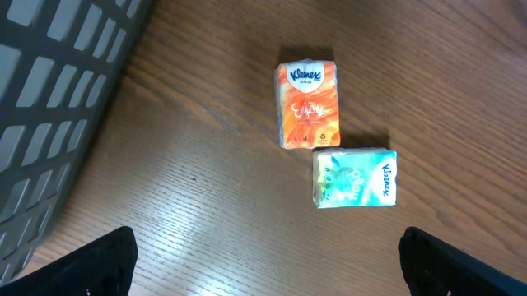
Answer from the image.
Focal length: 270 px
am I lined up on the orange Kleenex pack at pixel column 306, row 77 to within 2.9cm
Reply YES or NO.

NO

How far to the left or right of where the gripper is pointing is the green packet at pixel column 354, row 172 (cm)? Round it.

Approximately 8cm to the right.

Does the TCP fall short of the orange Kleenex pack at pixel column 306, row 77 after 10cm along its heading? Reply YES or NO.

YES

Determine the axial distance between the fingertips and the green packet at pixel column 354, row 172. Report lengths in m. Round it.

0.13m.

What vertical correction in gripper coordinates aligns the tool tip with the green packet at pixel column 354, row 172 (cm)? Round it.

Shift 5cm down.

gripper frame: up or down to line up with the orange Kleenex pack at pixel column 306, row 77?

It's up.

